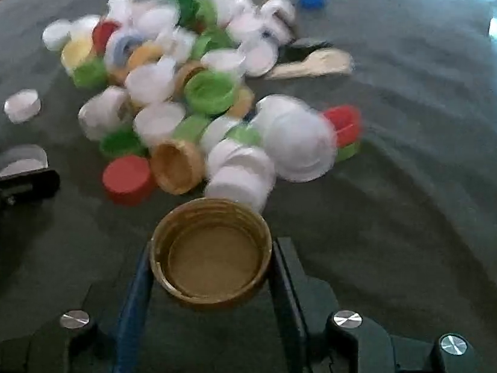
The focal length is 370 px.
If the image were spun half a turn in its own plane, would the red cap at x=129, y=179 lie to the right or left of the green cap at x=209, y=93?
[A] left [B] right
B

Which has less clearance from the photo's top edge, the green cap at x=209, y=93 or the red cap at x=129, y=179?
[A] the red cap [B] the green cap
B

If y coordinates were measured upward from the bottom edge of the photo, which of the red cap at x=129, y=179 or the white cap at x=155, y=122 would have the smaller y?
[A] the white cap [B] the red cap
B

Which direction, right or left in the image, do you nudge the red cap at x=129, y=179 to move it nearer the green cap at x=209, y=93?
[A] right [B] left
A

